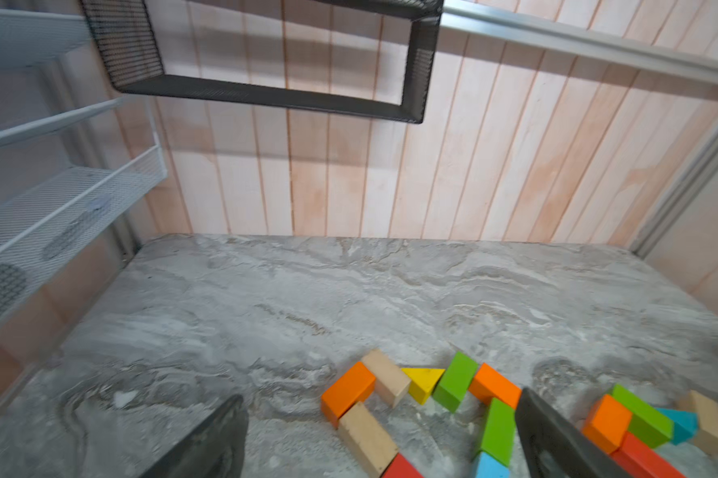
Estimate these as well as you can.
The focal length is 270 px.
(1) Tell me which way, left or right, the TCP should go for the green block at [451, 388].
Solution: Confirmed: right.
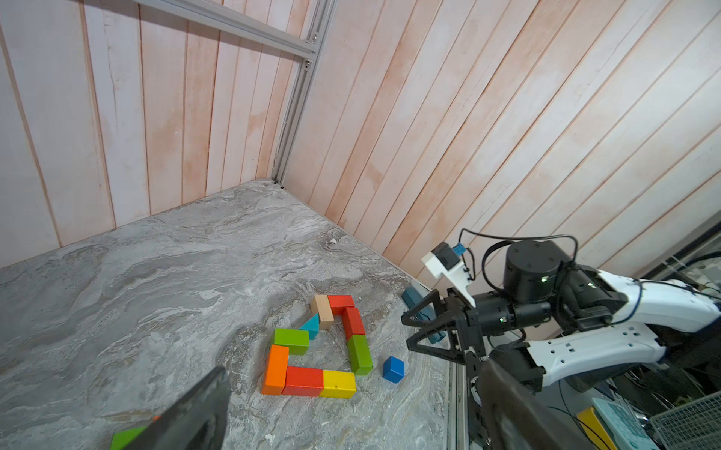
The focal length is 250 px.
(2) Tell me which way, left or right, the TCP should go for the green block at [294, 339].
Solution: Confirmed: left.
